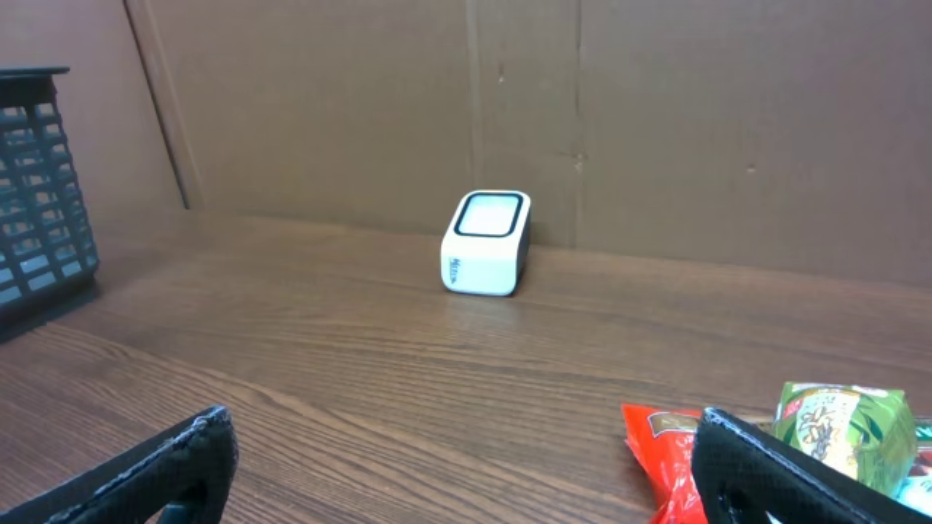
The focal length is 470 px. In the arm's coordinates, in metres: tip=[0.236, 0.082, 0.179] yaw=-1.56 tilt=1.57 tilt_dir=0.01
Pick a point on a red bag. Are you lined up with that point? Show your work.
Red bag: at (661, 430)
Where the gripper would land if lowered straight down: below the image
Error right in the image ≈ 0.112 m
Error up in the image ≈ 0.148 m
Image right, in the arm's axes = (cos(yaw), sin(yaw)) = (cos(-1.56), sin(-1.56)) = (0.011, -1.000)
Image up, in the arm's axes = (-sin(yaw), cos(yaw)) = (1.000, 0.011)
Move = error right * image right + error up * image up = 0.112 * (0.011, -1.000) + 0.148 * (1.000, 0.011) = (0.149, -0.110) m
New position = tip + move = (0.236, 0.082) + (0.149, -0.110) = (0.385, -0.028) m
Length of the move = sqrt(0.149^2 + (-0.110)^2) = 0.185 m
Lined up (within 0.02 m)? 0.185 >= 0.02, so no
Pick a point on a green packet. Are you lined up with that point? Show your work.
Green packet: at (846, 424)
Where the gripper would land if lowered straight down: below the image
Error right in the image ≈ 0.171 m
Error up in the image ≈ 0.094 m
Image right, in the arm's axes = (cos(yaw), sin(yaw)) = (cos(-1.56), sin(-1.56)) = (0.011, -1.000)
Image up, in the arm's axes = (-sin(yaw), cos(yaw)) = (1.000, 0.011)
Move = error right * image right + error up * image up = 0.171 * (0.011, -1.000) + 0.094 * (1.000, 0.011) = (0.096, -0.170) m
New position = tip + move = (0.236, 0.082) + (0.096, -0.170) = (0.332, -0.088) m
Length of the move = sqrt(0.096^2 + (-0.170)^2) = 0.195 m
Lined up (within 0.02 m)? 0.195 >= 0.02, so no
